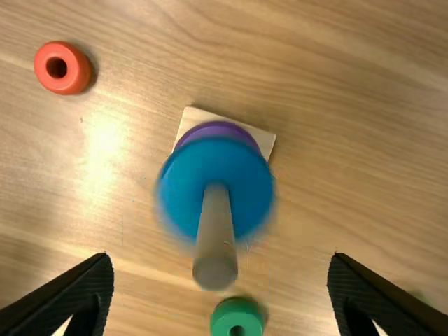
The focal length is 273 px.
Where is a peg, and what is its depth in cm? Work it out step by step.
Position in the image: (216, 239)
Edge pixels: (197, 239), (234, 239)
Size in pixels = 234 - 197 = 37 px
Physical size ≈ 1.3 cm
Depth = focal length × physical size / size in pixels = 273 × 1.3 / 37 = 9.6 cm
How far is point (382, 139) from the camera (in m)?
0.26
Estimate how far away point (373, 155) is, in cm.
26.4
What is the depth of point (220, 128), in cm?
20.6
